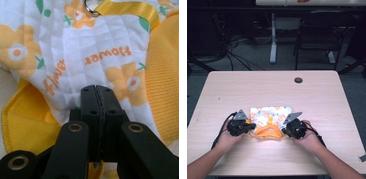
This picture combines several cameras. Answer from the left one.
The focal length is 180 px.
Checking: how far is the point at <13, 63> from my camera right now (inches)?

3.6 in

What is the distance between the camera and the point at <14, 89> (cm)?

12.3 cm

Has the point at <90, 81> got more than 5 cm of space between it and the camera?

yes

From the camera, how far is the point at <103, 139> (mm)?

80 mm

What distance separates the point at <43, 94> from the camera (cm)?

9.8 cm

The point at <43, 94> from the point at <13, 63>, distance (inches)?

0.9 in

